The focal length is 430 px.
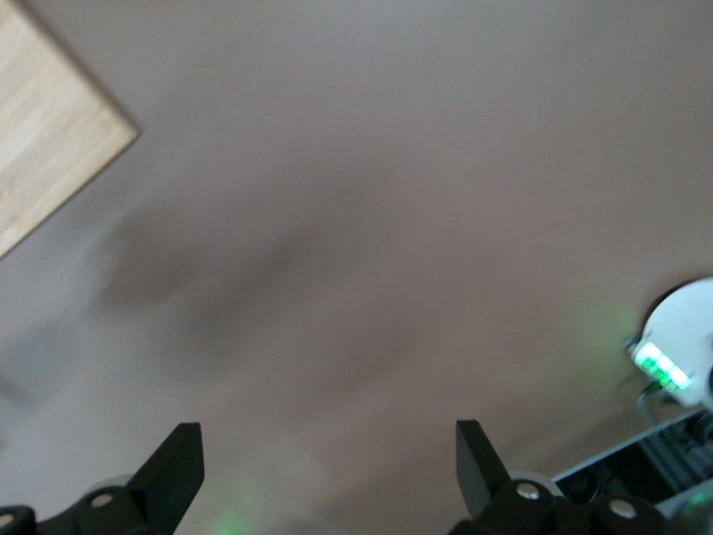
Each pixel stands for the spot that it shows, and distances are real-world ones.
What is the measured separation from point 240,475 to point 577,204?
0.680m

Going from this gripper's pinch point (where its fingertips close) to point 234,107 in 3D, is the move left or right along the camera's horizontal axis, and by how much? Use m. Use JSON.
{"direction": "left", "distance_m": 0.130}

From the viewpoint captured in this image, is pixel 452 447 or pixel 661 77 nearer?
pixel 661 77

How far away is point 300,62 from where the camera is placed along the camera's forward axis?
465 mm

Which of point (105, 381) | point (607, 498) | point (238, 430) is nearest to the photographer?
point (607, 498)

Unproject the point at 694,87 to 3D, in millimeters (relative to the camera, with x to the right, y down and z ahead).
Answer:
(375, -203, 478)

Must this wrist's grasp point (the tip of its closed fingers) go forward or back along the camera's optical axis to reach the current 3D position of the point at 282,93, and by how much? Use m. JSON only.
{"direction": "forward", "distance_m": 0.314}

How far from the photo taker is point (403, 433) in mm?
701

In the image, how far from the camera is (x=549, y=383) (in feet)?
2.160

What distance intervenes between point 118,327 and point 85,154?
24.2cm

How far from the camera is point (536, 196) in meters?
0.532

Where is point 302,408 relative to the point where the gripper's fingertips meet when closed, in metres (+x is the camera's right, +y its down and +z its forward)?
(-0.078, 0.157, 0.507)

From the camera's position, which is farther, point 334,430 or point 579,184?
point 334,430

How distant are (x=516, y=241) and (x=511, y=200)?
0.057m

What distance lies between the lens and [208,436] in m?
0.694

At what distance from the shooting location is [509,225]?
0.549 meters

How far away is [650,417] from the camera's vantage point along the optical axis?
0.683 m

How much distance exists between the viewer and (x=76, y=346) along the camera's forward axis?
607 millimetres

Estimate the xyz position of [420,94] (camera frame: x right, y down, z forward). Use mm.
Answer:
(68, -195, 480)

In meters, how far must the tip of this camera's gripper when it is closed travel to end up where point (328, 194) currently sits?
0.396

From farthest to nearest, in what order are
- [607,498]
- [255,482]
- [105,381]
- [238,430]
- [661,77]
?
[255,482] > [238,430] > [105,381] > [661,77] > [607,498]

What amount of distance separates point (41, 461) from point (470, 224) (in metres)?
0.786

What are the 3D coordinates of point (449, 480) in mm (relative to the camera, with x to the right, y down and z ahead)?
(159, 374, 756)

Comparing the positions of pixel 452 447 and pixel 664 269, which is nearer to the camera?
pixel 664 269

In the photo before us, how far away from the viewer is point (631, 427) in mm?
699

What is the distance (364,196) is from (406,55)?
16.3 cm

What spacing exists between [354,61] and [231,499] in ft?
2.440
